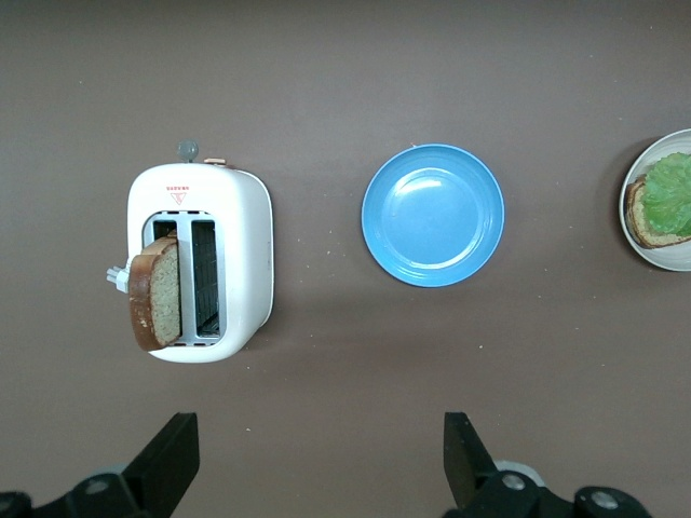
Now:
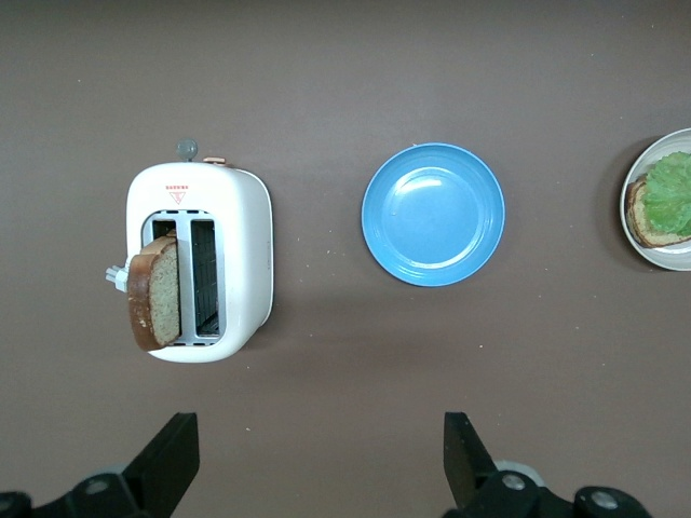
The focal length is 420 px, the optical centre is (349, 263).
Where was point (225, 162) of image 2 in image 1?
[225, 163]
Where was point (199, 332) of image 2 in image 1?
[199, 333]
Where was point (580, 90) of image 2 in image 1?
[579, 91]
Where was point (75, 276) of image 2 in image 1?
[75, 277]
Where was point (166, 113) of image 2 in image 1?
[167, 115]
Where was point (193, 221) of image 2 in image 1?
[194, 222]
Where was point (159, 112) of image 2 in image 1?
[160, 114]
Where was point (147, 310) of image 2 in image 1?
[148, 310]
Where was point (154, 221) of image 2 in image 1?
[155, 222]
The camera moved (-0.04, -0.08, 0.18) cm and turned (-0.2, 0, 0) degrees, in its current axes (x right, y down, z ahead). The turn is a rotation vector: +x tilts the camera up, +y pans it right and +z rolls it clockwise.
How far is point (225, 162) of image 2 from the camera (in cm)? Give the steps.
Same point in image 1: (225, 163)
Lens distortion: small
Corrected for the turn = (225, 163) rotated by (0.2, 0, 0) degrees = (225, 161)
Parallax in y = 161 − 162 = -1 px, too small to triangulate
Depth ≈ 57.6 cm
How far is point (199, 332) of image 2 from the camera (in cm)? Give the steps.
Same point in image 1: (199, 333)
Lens distortion: small
Corrected for the turn = (199, 333) rotated by (0.2, 0, 0) degrees = (199, 331)
Parallax in y = 331 − 332 = -1 px, too small to triangulate
Depth ≈ 47.3 cm
